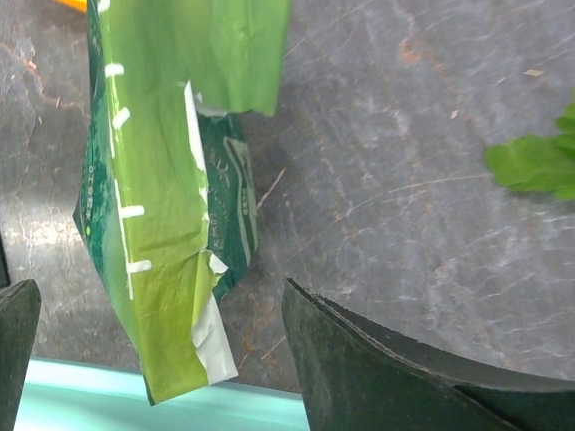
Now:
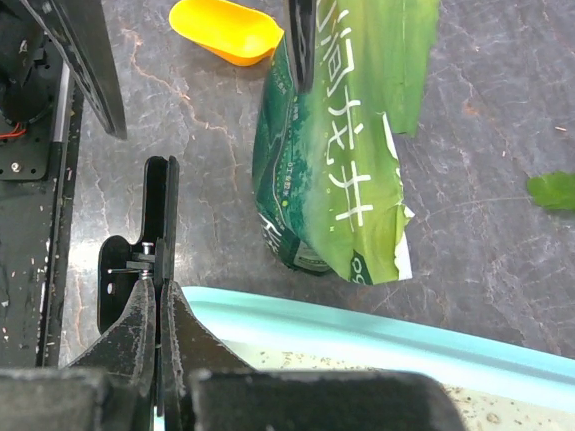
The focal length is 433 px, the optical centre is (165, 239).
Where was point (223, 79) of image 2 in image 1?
[79, 36]
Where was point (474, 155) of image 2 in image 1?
[414, 119]
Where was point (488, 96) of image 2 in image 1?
[434, 33]
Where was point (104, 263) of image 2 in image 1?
moved
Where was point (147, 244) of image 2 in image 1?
moved
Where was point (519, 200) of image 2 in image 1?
[474, 180]
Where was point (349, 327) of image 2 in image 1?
[185, 421]
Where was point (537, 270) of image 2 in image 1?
[497, 278]
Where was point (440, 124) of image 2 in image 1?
[368, 78]
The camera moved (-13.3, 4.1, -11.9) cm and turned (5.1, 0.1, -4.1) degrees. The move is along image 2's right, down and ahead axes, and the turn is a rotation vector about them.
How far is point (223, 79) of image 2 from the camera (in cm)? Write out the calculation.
Same point in image 1: (79, 36)
Lens distortion: small
With the camera's turn undone = (79, 36) rotated by (-5.1, -0.1, 4.1) degrees = (94, 76)
Disparity in x = 94 − 223 = -129 px
Pixels from centre = 94 − 165 = -71 px
Depth = (focal length × move right − pixels from centre × move ahead) ÷ disparity = (433 × (-13.3) − (-71) × (-11.9)) ÷ (-129) = (-5758.9 − 844.9) ÷ (-129) = -6603.8 ÷ (-129) = 51.2 cm
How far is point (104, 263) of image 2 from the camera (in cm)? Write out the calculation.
Same point in image 1: it moved, so can't triangulate
Depth by eye ≈ 14.9 cm
